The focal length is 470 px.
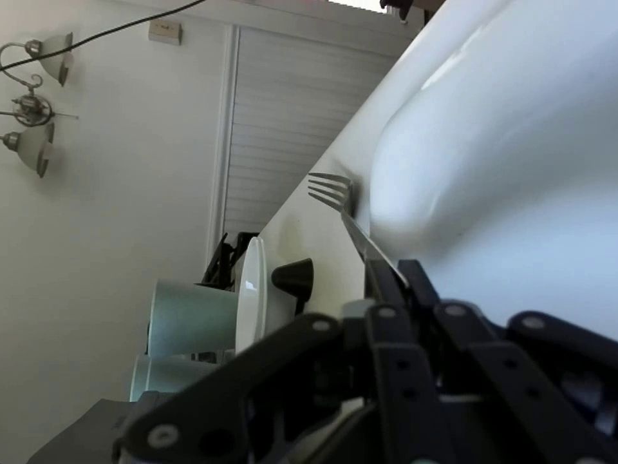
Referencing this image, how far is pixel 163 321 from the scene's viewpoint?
49.2cm

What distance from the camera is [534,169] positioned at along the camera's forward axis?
0.507 ft

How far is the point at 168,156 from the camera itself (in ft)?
6.126

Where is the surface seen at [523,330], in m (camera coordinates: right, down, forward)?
(0.053, 0.025, 0.117)

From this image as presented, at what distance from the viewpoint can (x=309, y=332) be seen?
116 mm

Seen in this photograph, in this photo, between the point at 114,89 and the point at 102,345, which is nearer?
the point at 102,345

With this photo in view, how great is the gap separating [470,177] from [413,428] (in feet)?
0.383

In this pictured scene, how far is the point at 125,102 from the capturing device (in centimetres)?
185.4

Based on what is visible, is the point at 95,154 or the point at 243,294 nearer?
the point at 243,294

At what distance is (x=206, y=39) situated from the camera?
201.3 centimetres

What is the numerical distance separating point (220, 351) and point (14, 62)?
1728 millimetres

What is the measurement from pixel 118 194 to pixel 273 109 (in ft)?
2.401

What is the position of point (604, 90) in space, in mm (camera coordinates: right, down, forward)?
(80, -38, 129)

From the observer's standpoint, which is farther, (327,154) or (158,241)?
(158,241)

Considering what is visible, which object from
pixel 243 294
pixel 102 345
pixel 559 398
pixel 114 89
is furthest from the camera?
pixel 114 89

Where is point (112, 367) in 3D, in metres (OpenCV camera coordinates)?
(-0.690, 0.476, 1.656)

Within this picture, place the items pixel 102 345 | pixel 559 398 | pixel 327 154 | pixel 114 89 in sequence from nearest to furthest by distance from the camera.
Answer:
pixel 559 398
pixel 327 154
pixel 102 345
pixel 114 89

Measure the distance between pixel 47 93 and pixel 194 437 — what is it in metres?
2.011

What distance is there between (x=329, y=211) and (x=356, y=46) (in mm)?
2051

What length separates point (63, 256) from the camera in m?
1.677

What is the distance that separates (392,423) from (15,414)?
1843mm

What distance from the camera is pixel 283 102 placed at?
80.95 inches

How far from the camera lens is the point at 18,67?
175.3 centimetres
